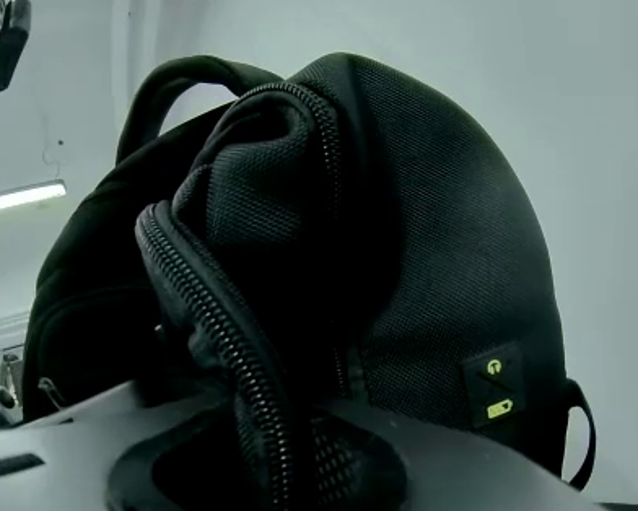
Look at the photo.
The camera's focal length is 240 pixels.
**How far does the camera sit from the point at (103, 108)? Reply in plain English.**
The point at (103, 108) has a depth from the camera of 1.53 metres.

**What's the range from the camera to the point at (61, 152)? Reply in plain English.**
The distance between the lens and the point at (61, 152) is 1.52 metres.

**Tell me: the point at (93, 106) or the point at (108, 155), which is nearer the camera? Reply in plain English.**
Of the two, the point at (93, 106) and the point at (108, 155), the one nearest the camera is the point at (93, 106).

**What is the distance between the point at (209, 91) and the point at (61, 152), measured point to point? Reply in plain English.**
Going straight from the point at (209, 91) to the point at (61, 152) covers 1.93 metres.

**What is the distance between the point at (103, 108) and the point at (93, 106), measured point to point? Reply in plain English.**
The distance from the point at (103, 108) to the point at (93, 106) is 0.09 metres.

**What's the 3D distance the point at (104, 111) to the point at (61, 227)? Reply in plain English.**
A string stretched from the point at (104, 111) to the point at (61, 227) would measure 1.40 metres.

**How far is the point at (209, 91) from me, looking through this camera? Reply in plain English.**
In this image, the depth of the point at (209, 91) is roughly 1.13 metres.

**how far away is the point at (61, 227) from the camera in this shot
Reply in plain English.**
From the viewpoint of this photo, the point at (61, 227) is 1.82 metres away.

